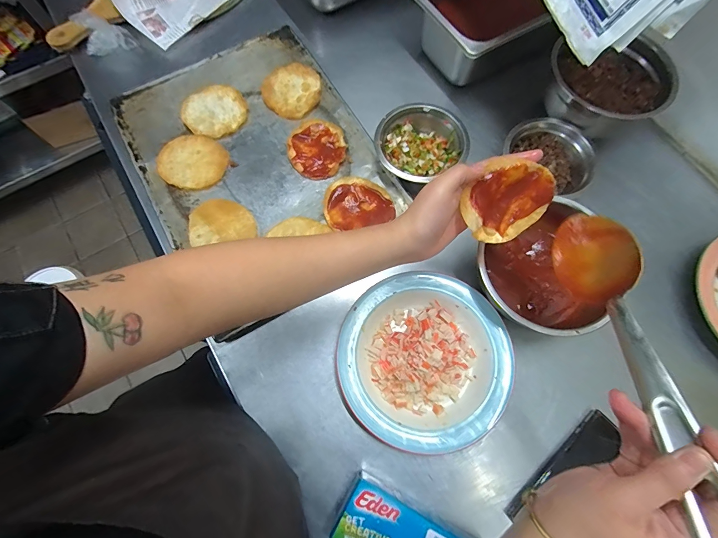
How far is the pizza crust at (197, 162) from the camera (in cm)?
54.0
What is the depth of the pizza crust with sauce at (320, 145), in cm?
54.9
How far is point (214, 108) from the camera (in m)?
0.557
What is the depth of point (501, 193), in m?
0.352
